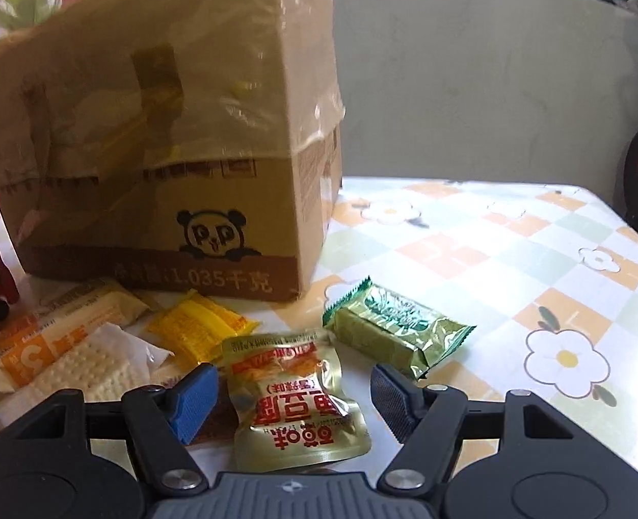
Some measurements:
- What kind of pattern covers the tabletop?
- Pastel checks with white flowers
- closer one? the yellow packet at pixel [198, 328] / the gold pouch at pixel [290, 399]
- the gold pouch
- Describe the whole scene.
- A cardboard box with a panda logo stands on a table with a checked floral covering, in front of a plain grey wall. Several small sealed packets in gold, green, yellow, orange and white lie in front of it. The black jaws of a gripper, with blue showing on one pad, reach in from the bottom.
- From where this photo was taken, how far away is point [164, 173]?
- approx. 8.2 inches
- I want to know how far point [130, 46] is from the gold pouch at pixel [290, 399].
- approx. 7.9 inches
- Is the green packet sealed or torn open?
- Sealed
